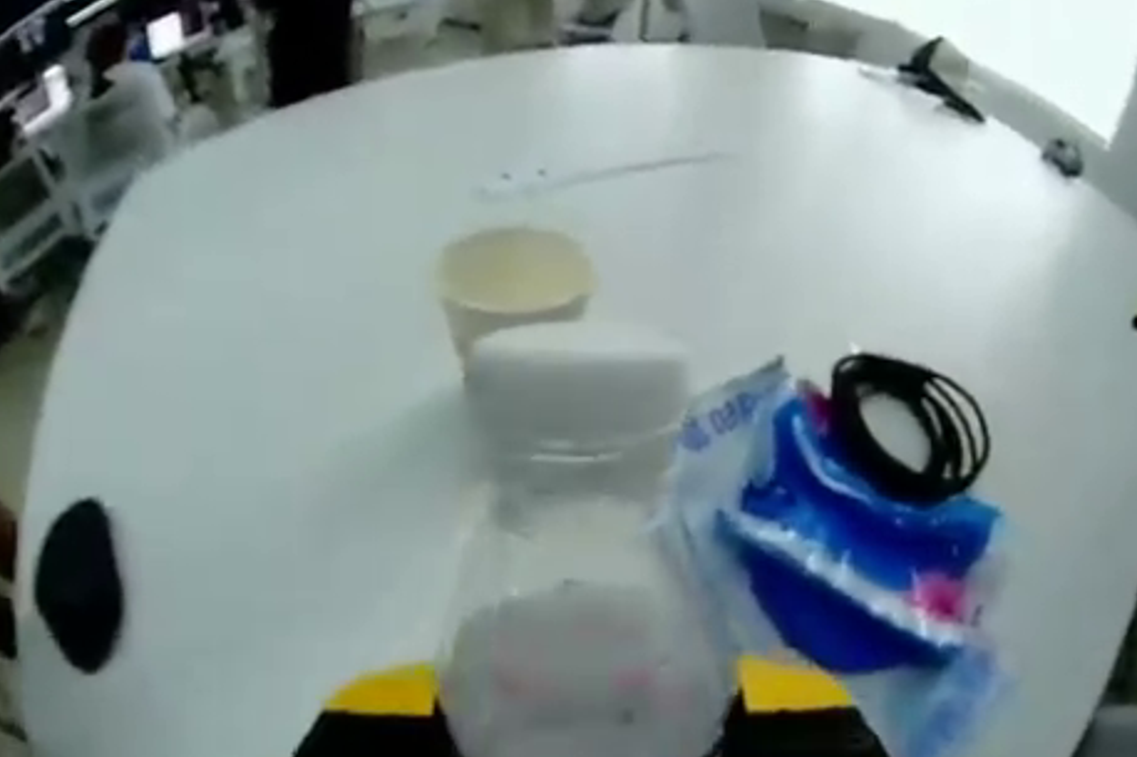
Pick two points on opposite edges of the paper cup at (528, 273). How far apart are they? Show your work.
Physical span ≈ 6.6 cm
Endpoints: (441, 291), (589, 261)
Span in the image = √((589 - 441)² + (291 - 261)²) = 151 px
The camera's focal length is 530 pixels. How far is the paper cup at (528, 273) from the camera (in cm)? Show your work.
Depth = focal length · physical span / span in the image = 530 · 6.6 / 151 = 23.2 cm
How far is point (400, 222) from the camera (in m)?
0.390
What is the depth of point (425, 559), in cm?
22.0
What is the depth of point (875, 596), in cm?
18.9
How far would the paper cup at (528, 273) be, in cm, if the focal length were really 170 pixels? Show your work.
Depth = focal length · physical span / span in the image = 170 · 6.6 / 151 = 7.4 cm
